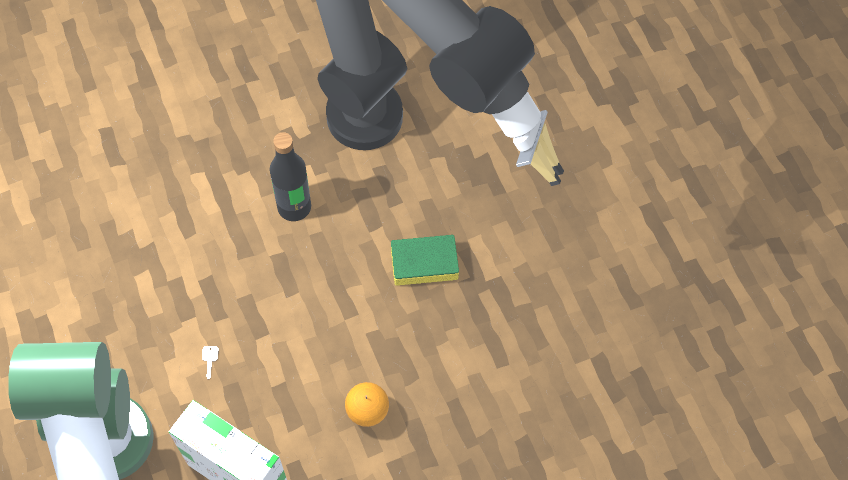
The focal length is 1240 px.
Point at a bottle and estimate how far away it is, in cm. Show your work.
Pixel: (289, 180)
Endpoints: (271, 179), (306, 173)
Size in pixels = sqrt((306 - 271)**2 + (179 - 173)**2) = 36 px
Physical size ~ 5.9 cm
Distance from the camera = focal length * physical size / size in pixels = 1240 * 5.9 / 36 = 203.2 cm
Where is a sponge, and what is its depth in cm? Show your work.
Pixel: (424, 260)
Endpoints: (392, 263), (456, 257)
Size in pixels = sqrt((456 - 392)**2 + (263 - 257)**2) = 64 px
Physical size ~ 10.9 cm
Distance from the camera = focal length * physical size / size in pixels = 1240 * 10.9 / 64 = 211.2 cm
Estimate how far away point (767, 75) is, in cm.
231.5
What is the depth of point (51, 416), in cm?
167.9
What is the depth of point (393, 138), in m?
2.239
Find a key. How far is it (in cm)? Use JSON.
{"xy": [209, 357], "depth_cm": 205.7}
